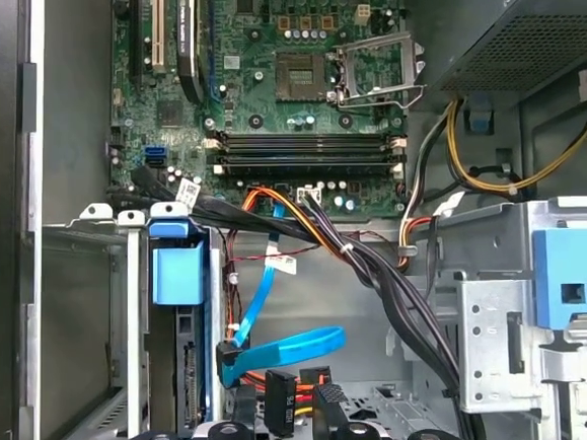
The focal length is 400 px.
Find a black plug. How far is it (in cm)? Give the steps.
Pixel: (282, 400)
Endpoints: (277, 436), (282, 371)
Size in pixels = √((282 − 277)² + (436 − 371)²) = 65 px
Actual size ≈ 2.6 cm
Distance from the camera = focal length × actual size ÷ size in pixels = 400 × 2.6 ÷ 65 = 16.0 cm
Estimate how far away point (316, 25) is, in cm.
33.9
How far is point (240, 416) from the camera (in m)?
0.13
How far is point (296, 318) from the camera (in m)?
0.35
